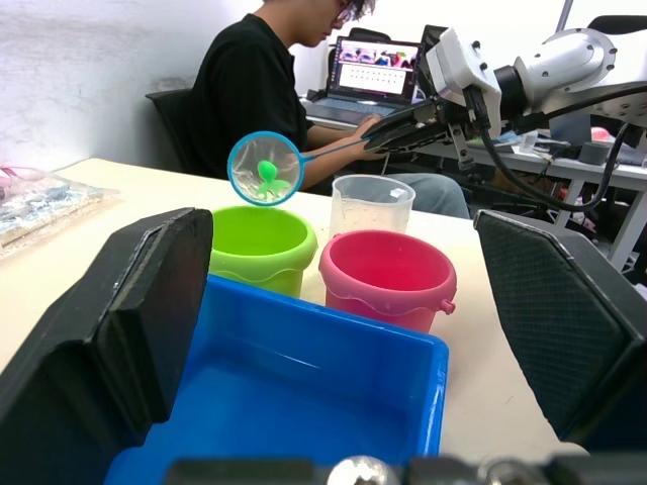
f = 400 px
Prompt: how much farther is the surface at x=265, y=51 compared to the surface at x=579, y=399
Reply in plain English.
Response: It's 32.6 inches farther away.

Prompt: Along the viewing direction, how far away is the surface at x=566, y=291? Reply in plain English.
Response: That's 2.6 inches.

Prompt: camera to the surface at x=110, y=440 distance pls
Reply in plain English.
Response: Its depth is about 2.5 inches.

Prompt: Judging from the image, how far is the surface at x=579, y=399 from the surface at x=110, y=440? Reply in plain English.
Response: They're about 3.0 inches apart.

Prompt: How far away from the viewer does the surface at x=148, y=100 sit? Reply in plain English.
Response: 36.9 inches or so.

